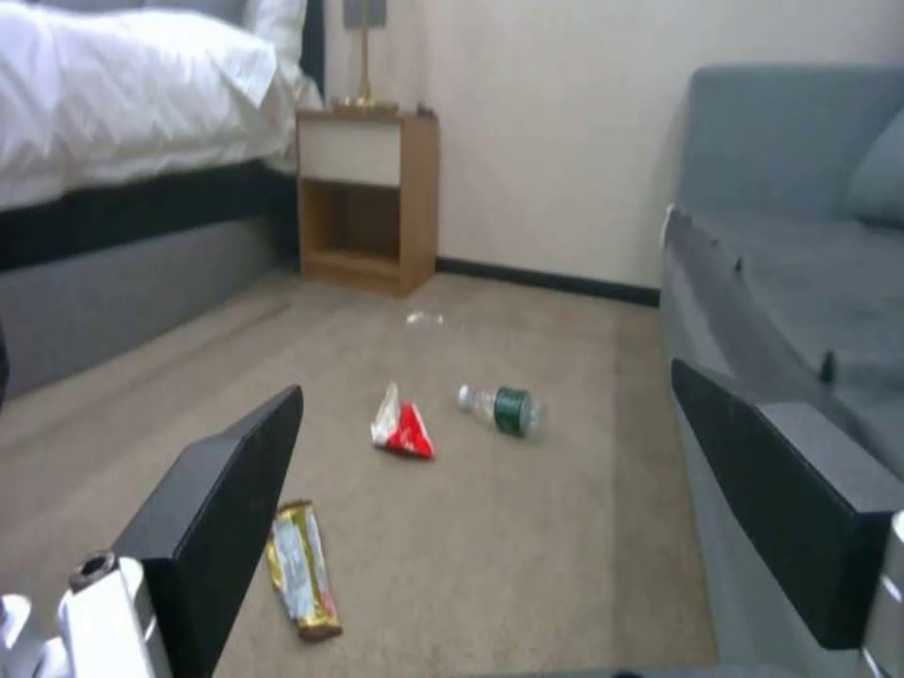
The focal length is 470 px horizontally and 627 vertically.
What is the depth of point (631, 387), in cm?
109.3
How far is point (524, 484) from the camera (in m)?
0.773
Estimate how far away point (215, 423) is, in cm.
87.5
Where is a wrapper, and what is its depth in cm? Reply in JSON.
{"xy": [299, 570], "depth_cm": 57.5}
